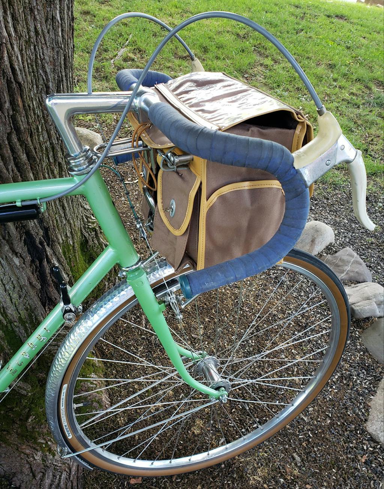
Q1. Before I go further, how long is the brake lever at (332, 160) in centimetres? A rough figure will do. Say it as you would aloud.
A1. Seventeen centimetres

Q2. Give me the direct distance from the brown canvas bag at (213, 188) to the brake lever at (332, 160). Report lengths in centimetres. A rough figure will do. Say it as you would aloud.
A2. Seventeen centimetres

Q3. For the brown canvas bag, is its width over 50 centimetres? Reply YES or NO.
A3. NO

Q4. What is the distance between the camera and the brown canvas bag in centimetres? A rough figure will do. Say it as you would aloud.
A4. Seventy-nine centimetres

